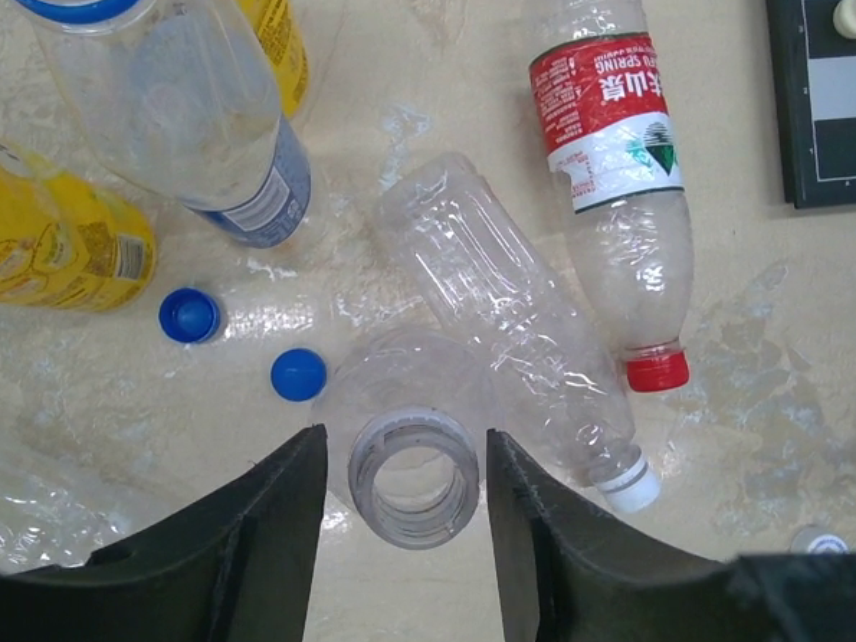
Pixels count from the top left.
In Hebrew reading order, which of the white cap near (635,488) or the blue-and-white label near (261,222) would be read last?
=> the blue-and-white label
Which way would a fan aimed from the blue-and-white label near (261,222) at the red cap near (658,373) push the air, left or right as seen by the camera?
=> right
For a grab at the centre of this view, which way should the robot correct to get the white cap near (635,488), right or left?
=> right
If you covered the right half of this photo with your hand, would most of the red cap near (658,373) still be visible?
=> no
